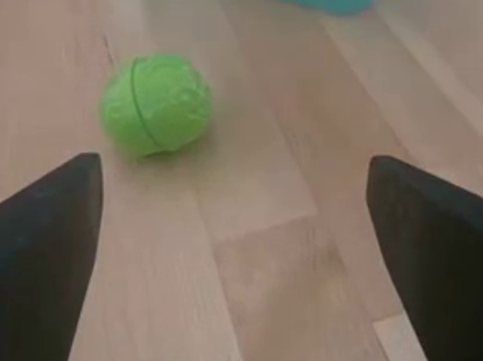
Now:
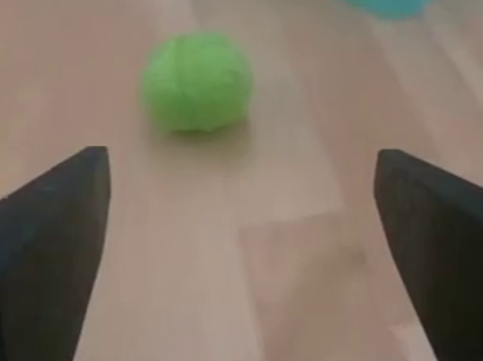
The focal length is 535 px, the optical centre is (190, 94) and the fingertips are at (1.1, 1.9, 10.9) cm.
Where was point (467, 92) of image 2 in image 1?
[425, 79]
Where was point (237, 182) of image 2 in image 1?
[207, 198]
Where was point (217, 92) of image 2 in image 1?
[176, 112]
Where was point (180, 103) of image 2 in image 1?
[141, 127]
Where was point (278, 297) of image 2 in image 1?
[256, 305]
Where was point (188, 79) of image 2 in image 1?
[146, 102]
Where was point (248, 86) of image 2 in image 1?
[207, 101]
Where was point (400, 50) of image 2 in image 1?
[353, 44]
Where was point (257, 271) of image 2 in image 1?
[233, 282]
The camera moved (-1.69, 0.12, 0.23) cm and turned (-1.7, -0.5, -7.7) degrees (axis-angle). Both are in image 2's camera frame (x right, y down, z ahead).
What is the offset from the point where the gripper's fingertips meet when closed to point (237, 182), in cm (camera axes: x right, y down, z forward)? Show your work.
Match in image 1: (207, 198)
Lens distortion: small
With the camera's turn undone = (207, 198) rotated by (1.7, 0.5, 7.7) degrees = (199, 183)
Parallax in x = 199 - 237 = -38 px
Pixels from centre = 199 - 190 = 9 px
Depth = (focal length * move right - pixels from centre * move ahead) / parallax = (535 * (-1.69) - 9 * 0.23) / (-38) = (-904.15 - 2.07) / (-38) = -906.22 / (-38) = 23.8 cm
Right of the camera = (x - centre x) * depth / focal length = (237 - 190) * 23.8 / 535 = 2.1 cm
Down from the camera = (y - centre y) * depth / focal length = (182 - 94) * 23.8 / 535 = 3.9 cm
Offset = (right, down, depth) - fingertips = (2.1, 3.9, 23.8) - (1.1, 1.9, 10.9) = (1.0, 2.0, 12.9) cm
Between the fingers? no
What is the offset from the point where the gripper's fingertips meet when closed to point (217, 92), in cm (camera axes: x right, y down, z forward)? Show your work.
Match in image 1: (176, 112)
Lens distortion: small
With the camera's turn undone = (176, 112) rotated by (1.7, 0.5, 7.7) degrees = (179, 94)
Parallax in x = 179 - 217 = -38 px
Pixels from centre = 179 - 190 = -11 px
Depth = (focal length * move right - pixels from centre * move ahead) / parallax = (535 * (-1.69) - (-11) * 0.23) / (-38) = (-904.15 - (-2.53)) / (-38) = -901.62 / (-38) = 23.7 cm
Right of the camera = (x - centre x) * depth / focal length = (217 - 190) * 23.7 / 535 = 1.2 cm
Down from the camera = (y - centre y) * depth / focal length = (92 - 94) * 23.7 / 535 = -0.1 cm
Offset = (right, down, depth) - fingertips = (1.2, -0.1, 23.7) - (1.1, 1.9, 10.9) = (0.1, -2.0, 12.8) cm
Between the fingers? no
